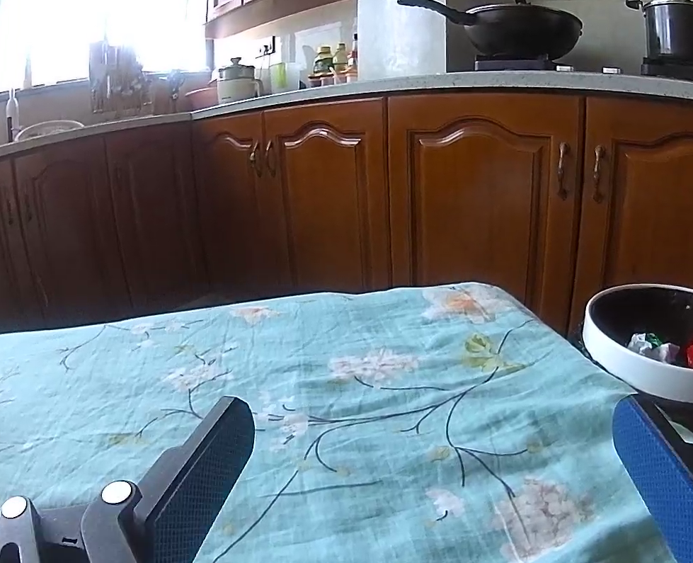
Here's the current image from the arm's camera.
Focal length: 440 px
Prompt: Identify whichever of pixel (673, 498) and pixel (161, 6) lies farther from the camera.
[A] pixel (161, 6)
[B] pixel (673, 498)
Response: [A]

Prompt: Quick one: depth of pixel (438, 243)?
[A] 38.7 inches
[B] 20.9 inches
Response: [A]

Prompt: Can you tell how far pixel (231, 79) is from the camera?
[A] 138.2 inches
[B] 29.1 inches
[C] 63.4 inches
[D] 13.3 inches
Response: [C]

